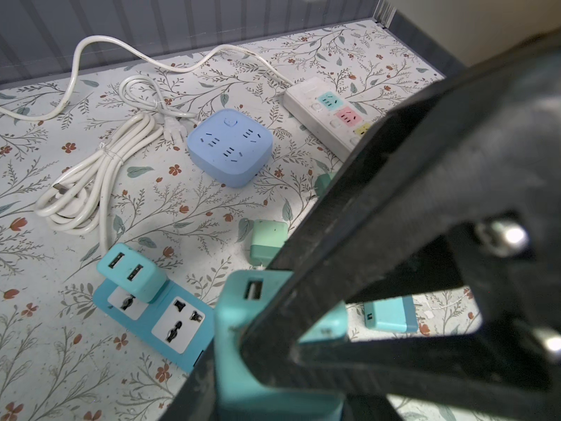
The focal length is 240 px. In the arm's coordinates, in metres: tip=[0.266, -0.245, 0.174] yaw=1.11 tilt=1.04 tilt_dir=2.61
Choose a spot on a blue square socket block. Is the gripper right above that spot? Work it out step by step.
Blue square socket block: pixel (230, 144)
Where the gripper would land: (276, 347)
Gap right in the image ≈ -0.046 m
Gap up in the image ≈ 0.235 m
Image right, in the arm's axes = (cos(yaw), sin(yaw)) = (cos(1.11), sin(1.11)) = (0.445, 0.896)
Image up, in the arm's axes = (-sin(yaw), cos(yaw)) = (-0.896, 0.445)
Move = gap right * image right + gap up * image up = -0.046 * (0.445, 0.896) + 0.235 * (-0.896, 0.445) = (-0.231, 0.063) m
New position = tip + move = (0.266, -0.245) + (-0.231, 0.063) = (0.035, -0.182) m
Length of the move = sqrt((-0.231)^2 + 0.063^2) = 0.239 m
Lined up (within 0.02 m)? 0.239 >= 0.02, so no
